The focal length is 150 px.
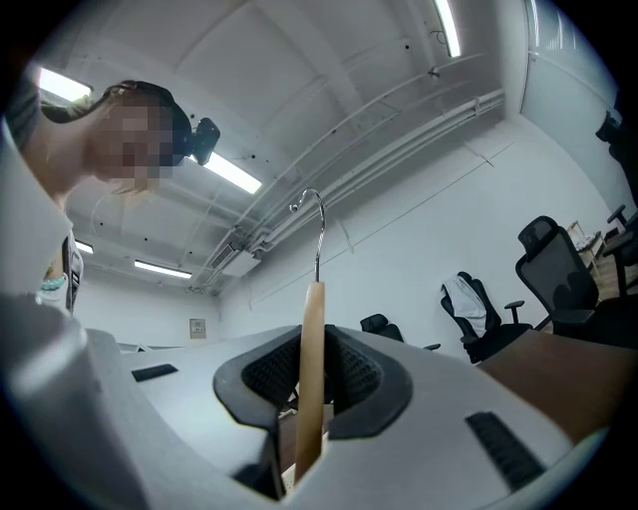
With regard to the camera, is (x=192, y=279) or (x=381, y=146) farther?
(x=192, y=279)

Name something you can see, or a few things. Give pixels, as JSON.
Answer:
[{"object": "metal hook", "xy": [322, 220]}]

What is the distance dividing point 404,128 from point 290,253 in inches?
121.19

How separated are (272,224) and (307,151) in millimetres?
1581

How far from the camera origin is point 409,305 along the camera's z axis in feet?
5.069

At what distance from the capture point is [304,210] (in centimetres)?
213.1

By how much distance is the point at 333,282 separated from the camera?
2.214 metres

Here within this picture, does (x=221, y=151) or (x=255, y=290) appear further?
(x=255, y=290)

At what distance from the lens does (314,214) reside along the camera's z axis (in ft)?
7.466

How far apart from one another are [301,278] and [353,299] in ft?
3.294

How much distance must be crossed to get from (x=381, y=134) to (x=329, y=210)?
1.674 metres

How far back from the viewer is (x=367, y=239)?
208.9 cm

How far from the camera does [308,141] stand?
7.008ft

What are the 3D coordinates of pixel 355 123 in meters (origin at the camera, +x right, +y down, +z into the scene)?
(0.626, -2.176, 2.021)

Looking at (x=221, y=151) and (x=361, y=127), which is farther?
(x=361, y=127)

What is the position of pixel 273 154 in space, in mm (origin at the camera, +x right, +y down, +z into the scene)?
(-716, -1582, 2130)

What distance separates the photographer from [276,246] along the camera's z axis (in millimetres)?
3226

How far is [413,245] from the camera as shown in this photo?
66.81 inches
